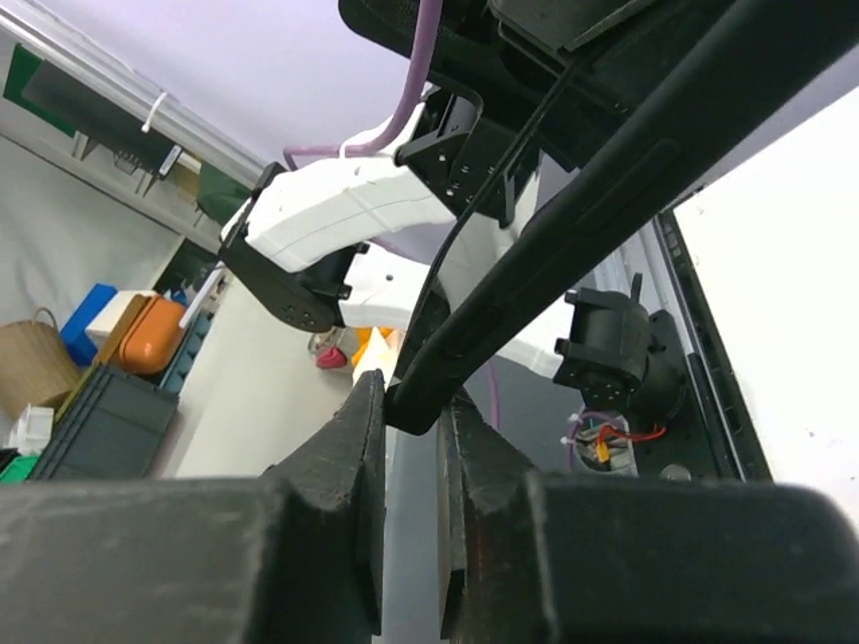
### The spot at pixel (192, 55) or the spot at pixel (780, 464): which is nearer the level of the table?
the spot at pixel (780, 464)

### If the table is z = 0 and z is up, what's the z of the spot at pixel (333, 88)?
379 mm

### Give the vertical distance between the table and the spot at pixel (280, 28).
457 mm

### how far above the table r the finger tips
362 mm

